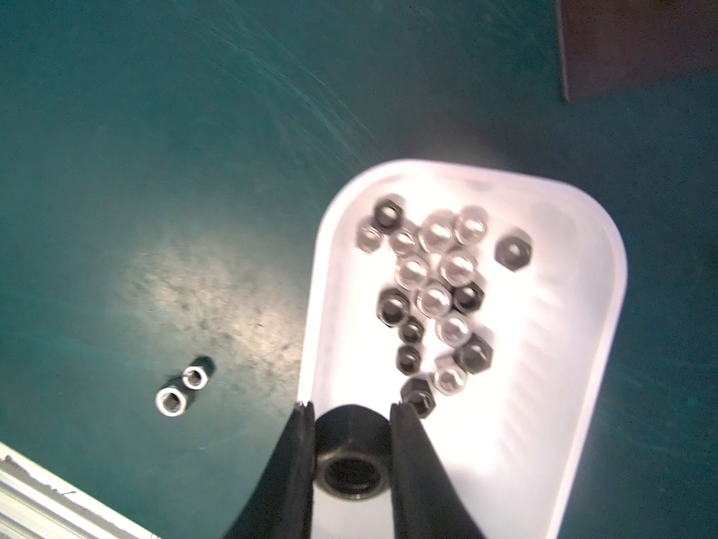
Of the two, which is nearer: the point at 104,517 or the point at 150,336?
the point at 150,336

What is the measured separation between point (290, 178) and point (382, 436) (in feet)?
0.581

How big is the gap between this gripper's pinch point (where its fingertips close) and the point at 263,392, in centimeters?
17.1

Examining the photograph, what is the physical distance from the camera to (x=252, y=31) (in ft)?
0.655

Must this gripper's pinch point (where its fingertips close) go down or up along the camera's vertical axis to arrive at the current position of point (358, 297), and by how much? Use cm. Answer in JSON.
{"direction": "up", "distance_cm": 2.9}

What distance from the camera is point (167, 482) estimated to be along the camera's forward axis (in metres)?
0.256

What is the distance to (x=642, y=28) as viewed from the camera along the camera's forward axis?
0.206m

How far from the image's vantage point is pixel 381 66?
0.677ft

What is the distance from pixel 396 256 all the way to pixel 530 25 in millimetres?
168

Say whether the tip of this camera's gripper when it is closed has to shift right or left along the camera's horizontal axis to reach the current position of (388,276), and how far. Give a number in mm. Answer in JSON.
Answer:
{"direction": "right", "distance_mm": 28}

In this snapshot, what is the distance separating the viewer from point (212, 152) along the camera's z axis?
8.35 inches

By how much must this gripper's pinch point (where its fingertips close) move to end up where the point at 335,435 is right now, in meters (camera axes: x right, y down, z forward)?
(0.000, -0.007, -0.015)

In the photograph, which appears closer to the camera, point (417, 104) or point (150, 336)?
point (417, 104)

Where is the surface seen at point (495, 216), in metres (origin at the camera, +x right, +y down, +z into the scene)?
(0.093, -0.034, 0.214)

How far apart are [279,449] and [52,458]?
324mm

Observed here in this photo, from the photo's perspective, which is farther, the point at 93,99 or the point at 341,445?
the point at 93,99

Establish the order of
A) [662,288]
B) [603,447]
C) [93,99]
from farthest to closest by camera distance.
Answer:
1. [603,447]
2. [662,288]
3. [93,99]

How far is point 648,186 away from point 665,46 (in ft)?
0.273

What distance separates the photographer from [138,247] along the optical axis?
22.2cm

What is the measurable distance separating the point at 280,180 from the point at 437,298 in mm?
141

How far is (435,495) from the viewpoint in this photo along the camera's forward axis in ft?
0.220

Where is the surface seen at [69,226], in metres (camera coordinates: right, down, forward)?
(-0.225, -0.031, 0.217)

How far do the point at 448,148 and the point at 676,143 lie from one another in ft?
0.507

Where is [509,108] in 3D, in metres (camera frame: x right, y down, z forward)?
(0.103, -0.103, 0.213)

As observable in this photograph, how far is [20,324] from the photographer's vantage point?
0.750 ft

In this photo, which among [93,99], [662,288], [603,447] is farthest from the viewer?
[603,447]

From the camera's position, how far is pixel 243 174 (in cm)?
21.5
